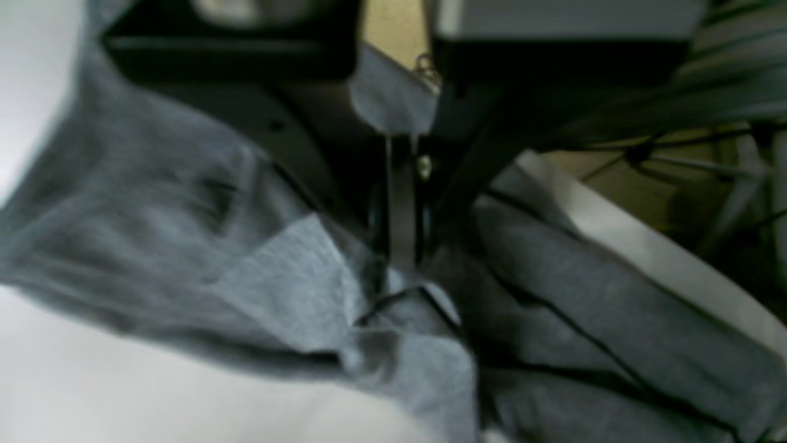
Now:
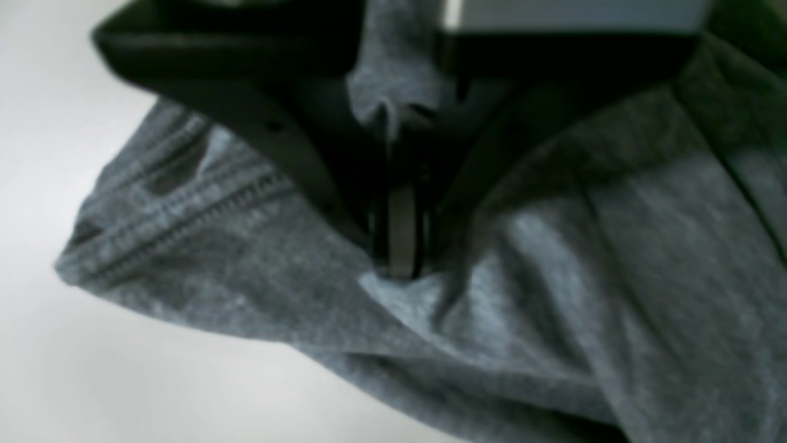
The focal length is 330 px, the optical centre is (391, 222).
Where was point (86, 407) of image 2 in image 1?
out of view
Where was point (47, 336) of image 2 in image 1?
out of view
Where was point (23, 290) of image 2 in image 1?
out of view
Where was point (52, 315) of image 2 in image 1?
out of view
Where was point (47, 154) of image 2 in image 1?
out of view
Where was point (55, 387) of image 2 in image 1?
out of view
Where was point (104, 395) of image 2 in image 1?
out of view
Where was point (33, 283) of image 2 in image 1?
out of view
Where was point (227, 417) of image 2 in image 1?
out of view
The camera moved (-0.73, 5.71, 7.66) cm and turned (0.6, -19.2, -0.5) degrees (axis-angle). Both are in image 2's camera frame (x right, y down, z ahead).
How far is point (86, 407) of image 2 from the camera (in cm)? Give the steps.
Same point in image 1: out of view, so can't triangulate
Depth ≈ 17.6 cm
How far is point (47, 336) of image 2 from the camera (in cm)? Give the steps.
Same point in image 1: out of view, so can't triangulate
Depth ≈ 17.5 cm
